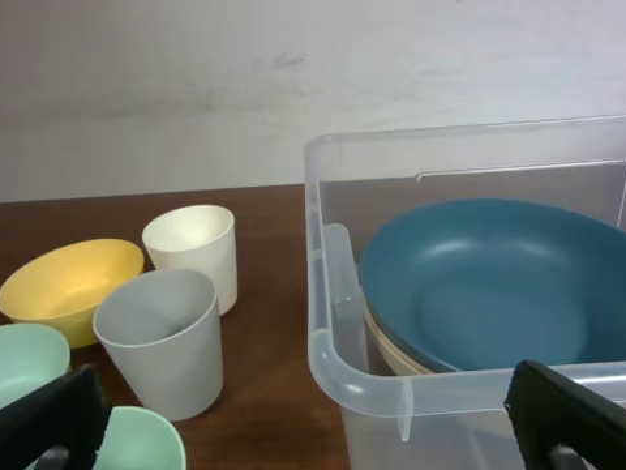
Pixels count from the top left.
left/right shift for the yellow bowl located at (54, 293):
24.6 centimeters to the left
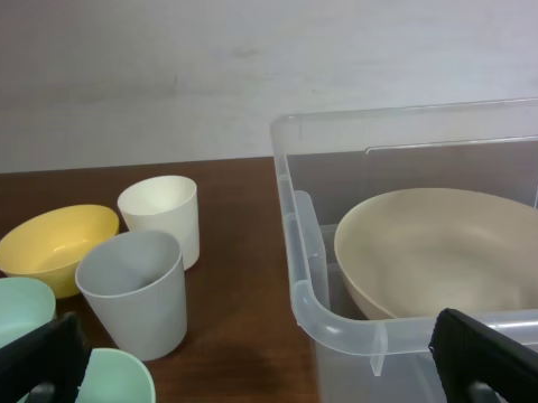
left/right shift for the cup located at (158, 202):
10.9 centimeters to the left
